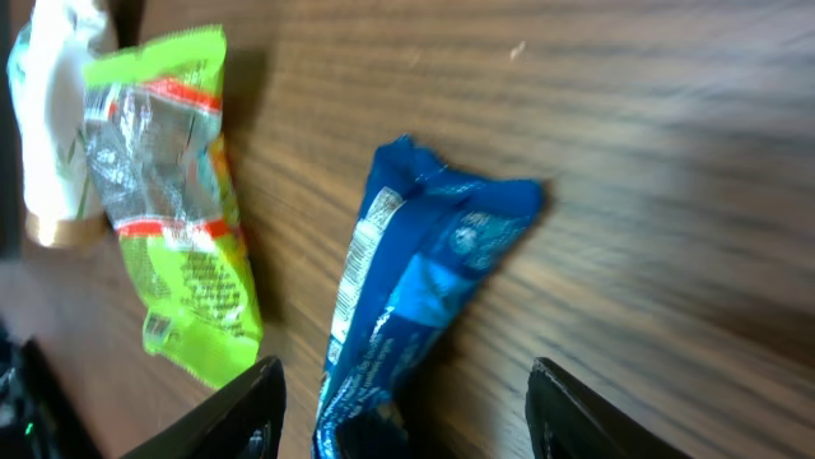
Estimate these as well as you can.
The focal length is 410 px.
Operator: What's the image-vertical offset of the snack packet at (x=157, y=161) from the gripper's line in the wrist camera in cm? Return JSON. Positive means down.
Robot: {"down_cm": -2.1}
Operator: How far must the arm move sideways so the gripper is aligned with the blue packet at (x=442, y=218) in cm? Return JSON. Count right as positive.
Robot: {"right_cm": 1.1}
Operator: Is the target, the snack packet at (x=157, y=161), left or right of where the fingers are? Return JSON.
Robot: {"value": "left"}
Operator: How far forward must the end effector still travel before its fingertips draw even with the blue packet at (x=442, y=218) in cm? Return JSON.
Robot: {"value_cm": 4.0}
